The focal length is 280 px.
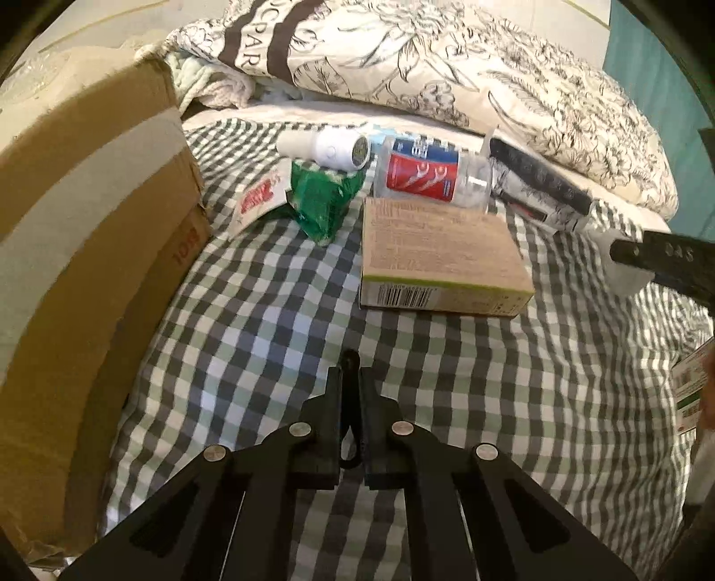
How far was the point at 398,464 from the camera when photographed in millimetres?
69

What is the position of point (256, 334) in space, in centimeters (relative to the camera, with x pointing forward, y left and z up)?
(14.7, 5.1, -1.6)

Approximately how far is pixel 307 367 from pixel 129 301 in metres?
0.10

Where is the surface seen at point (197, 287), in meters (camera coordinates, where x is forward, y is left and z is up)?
(0.163, 0.100, 0.013)

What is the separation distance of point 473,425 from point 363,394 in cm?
6.7

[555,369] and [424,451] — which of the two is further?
[555,369]

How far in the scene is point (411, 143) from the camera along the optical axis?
7.06 inches

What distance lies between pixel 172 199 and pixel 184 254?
43 millimetres

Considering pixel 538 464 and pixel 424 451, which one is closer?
pixel 424 451

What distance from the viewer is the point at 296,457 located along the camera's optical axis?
71 mm

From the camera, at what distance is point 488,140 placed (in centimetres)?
19.2

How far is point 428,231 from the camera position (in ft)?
0.51

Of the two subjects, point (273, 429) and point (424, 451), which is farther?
point (273, 429)

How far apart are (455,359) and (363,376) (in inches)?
2.26

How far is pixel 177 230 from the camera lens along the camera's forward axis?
0.15 metres

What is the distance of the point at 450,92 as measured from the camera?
266 mm

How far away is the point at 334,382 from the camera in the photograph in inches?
4.32

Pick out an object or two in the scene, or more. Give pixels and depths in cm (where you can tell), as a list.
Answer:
- carton (80, 233)
- box (442, 264): 14.2 cm
- pillow (447, 72)
